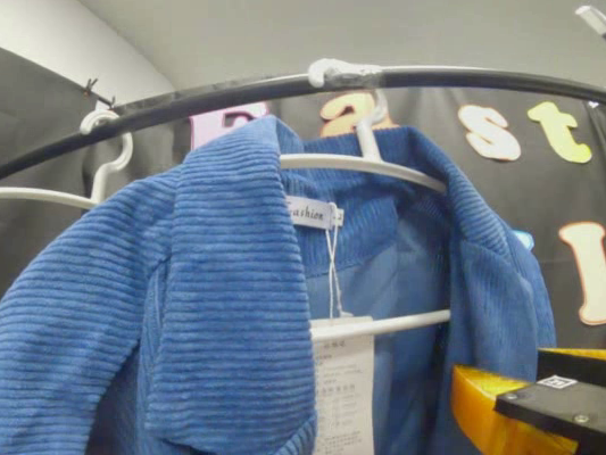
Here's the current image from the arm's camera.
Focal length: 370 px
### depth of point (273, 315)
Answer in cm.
Approx. 10.7 centimeters.

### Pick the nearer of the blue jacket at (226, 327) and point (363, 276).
The blue jacket at (226, 327).

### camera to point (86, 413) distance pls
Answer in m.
Approx. 0.088 meters.

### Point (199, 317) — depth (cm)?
Approx. 10.4 centimeters.

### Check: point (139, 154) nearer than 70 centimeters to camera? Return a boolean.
False

